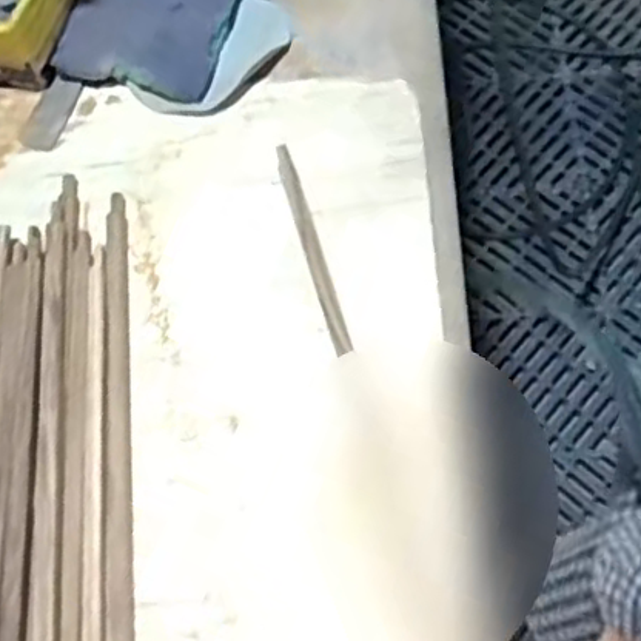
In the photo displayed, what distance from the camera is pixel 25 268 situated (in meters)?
0.553

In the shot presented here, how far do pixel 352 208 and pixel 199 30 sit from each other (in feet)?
0.536

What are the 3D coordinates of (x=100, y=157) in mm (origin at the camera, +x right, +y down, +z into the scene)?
(-139, -103, 590)

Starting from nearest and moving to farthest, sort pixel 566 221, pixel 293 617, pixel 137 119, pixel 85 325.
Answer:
pixel 293 617 → pixel 85 325 → pixel 137 119 → pixel 566 221

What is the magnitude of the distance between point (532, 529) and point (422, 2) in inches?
13.58

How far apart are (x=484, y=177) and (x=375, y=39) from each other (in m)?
0.755

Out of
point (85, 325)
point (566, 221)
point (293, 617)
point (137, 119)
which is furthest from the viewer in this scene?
point (566, 221)

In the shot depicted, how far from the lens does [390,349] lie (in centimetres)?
52.2

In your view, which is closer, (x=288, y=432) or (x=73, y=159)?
(x=288, y=432)

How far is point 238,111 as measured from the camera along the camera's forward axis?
58.6 cm

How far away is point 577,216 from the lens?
4.242 ft

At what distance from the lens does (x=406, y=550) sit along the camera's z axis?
490mm

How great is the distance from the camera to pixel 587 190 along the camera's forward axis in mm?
1298

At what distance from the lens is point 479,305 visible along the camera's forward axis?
4.111ft

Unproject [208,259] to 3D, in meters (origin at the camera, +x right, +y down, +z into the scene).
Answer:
(-0.066, -0.037, 0.558)

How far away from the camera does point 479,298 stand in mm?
1268

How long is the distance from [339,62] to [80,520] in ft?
1.040

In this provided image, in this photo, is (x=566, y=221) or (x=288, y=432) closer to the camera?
(x=288, y=432)

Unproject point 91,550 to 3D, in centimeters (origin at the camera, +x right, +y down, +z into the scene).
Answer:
(-11.7, 11.8, 49.8)

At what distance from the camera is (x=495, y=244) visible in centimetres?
129.5

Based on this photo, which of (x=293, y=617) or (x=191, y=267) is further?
(x=191, y=267)

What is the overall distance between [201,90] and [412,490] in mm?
282

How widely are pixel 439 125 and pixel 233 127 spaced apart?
0.132 metres
